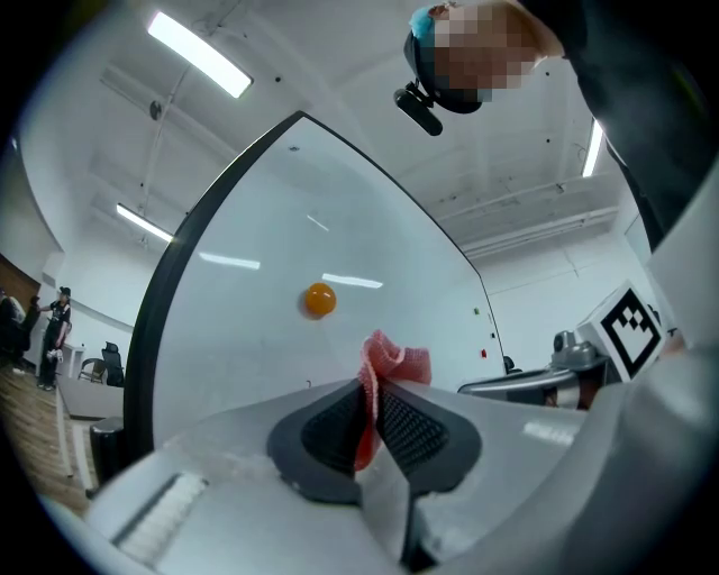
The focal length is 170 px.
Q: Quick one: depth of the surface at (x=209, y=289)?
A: I'd estimate 0.103 m.
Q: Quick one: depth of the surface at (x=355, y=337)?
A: I'd estimate 0.177 m.
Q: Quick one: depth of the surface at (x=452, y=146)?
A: I'd estimate 1.698 m.
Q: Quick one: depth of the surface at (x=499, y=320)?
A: I'd estimate 2.005 m.
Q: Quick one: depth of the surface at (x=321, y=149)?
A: I'd estimate 0.272 m.
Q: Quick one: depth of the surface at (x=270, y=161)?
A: I'd estimate 0.182 m.
